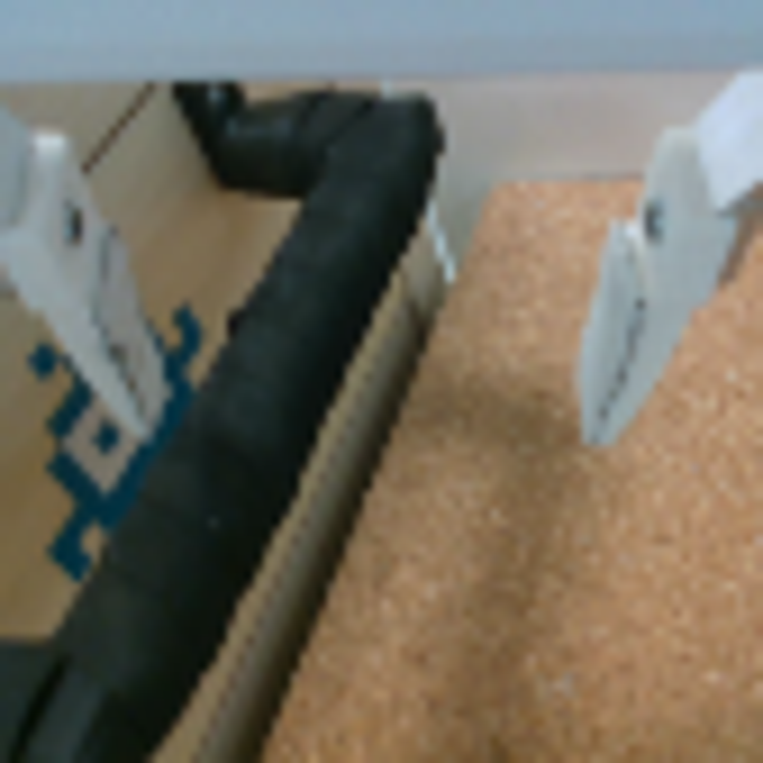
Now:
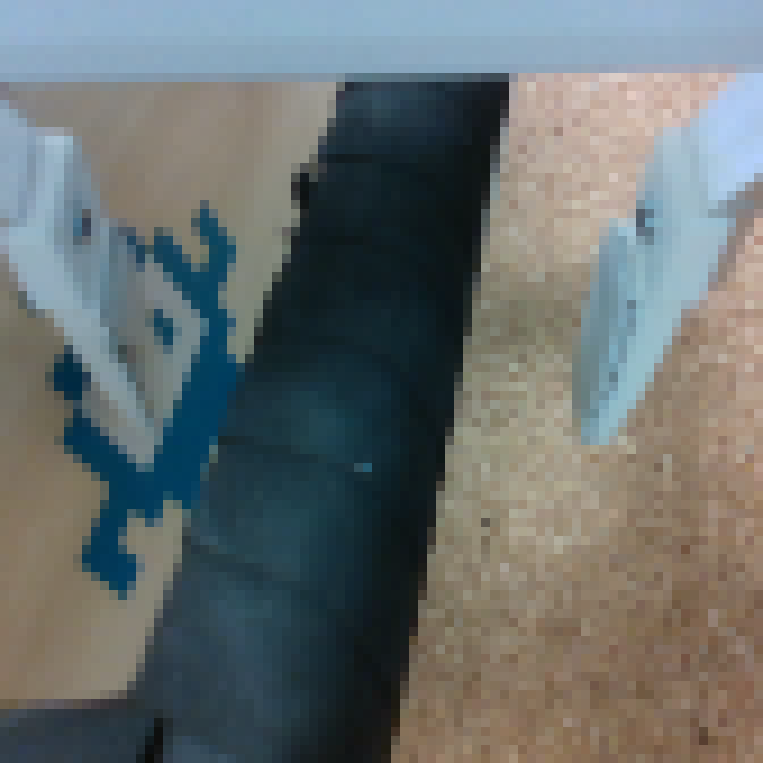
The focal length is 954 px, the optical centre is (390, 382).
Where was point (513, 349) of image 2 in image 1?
[435, 431]
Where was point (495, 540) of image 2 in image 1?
[384, 581]
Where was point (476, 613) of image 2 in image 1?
[358, 637]
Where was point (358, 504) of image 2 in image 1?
[207, 548]
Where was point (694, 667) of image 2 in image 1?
[506, 702]
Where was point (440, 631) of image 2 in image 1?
[328, 647]
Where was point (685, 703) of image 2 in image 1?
[493, 728]
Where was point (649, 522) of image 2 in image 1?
[501, 585]
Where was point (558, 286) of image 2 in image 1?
[479, 383]
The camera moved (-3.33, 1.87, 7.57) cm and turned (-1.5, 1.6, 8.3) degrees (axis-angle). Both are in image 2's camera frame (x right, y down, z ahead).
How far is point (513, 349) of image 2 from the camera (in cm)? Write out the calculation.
In image 1: (435, 431)
Lens distortion: small
Without the rotation = (435, 431) rotated by (1.5, -1.6, -8.3) degrees = (413, 401)
Parallax in x = 413 - 513 = -100 px
Pixels from centre = 413 - 390 = 23 px
Depth = (focal length * move right - pixels from centre * move ahead) / parallax = (954 * (-3.33) - 23 * 7.57) / (-100) = (-3176.82 - 174.11) / (-100) = -3350.93 / (-100) = 33.5 cm
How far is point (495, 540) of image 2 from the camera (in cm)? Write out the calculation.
In image 1: (384, 581)
Lens distortion: small
Without the rotation = (384, 581) rotated by (1.5, -1.6, -8.3) degrees = (384, 556)
Parallax in x = 384 - 495 = -111 px
Pixels from centre = 384 - 390 = -6 px
Depth = (focal length * move right - pixels from centre * move ahead) / parallax = (954 * (-3.33) - (-6) * 7.57) / (-111) = (-3176.82 - (-45.42)) / (-111) = -3131.4 / (-111) = 28.2 cm
